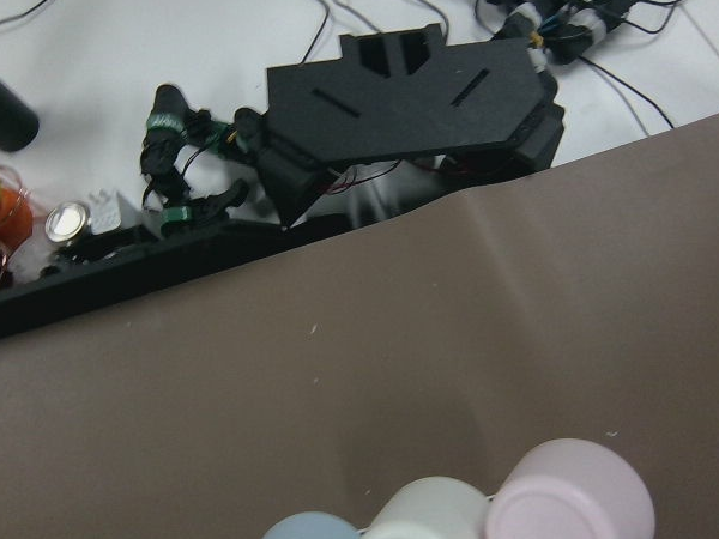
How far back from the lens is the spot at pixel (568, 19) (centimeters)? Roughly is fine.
62 cm.
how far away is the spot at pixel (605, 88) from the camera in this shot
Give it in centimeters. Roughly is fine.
63 cm.
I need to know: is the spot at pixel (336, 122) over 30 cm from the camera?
Yep.
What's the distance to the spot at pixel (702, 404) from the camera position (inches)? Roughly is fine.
16 in.
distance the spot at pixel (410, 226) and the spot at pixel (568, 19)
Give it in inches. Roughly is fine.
13 in.
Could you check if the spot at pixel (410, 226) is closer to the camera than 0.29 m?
Nope.
